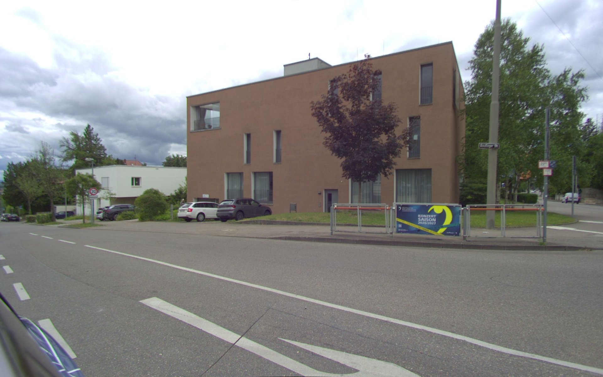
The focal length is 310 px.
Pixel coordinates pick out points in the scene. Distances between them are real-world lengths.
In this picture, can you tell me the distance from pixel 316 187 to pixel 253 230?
9.85m

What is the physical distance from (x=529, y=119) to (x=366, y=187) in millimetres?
10084

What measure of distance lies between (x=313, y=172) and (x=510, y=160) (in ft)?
39.7

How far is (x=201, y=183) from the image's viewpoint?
29425 millimetres

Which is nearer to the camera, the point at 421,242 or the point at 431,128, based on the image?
the point at 421,242

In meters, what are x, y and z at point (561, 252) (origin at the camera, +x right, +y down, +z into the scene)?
(6.26, 1.50, 7.42)

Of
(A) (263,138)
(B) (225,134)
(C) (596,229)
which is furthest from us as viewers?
(B) (225,134)

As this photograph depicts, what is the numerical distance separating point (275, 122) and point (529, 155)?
16878mm

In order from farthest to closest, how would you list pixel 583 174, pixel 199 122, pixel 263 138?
pixel 199 122 > pixel 263 138 > pixel 583 174

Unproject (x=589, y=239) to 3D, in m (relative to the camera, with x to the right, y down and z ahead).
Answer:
(8.26, 1.42, 8.86)

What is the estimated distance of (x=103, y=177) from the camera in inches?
1978

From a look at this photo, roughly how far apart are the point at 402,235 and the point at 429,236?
0.77 meters

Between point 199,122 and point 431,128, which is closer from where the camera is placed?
point 431,128

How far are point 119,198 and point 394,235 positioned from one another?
50415mm

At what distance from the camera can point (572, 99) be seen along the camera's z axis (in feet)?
59.4

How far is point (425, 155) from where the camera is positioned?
19.1 m

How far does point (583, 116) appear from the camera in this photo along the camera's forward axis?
724 inches

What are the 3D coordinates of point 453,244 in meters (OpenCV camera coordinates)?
(4.38, 1.54, 8.75)

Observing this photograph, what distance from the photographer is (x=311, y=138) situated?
23247mm

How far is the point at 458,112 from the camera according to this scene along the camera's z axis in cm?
2387

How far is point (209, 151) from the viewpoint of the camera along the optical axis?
28.8 meters

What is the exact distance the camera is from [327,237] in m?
10.4

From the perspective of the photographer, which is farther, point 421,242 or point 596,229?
point 596,229
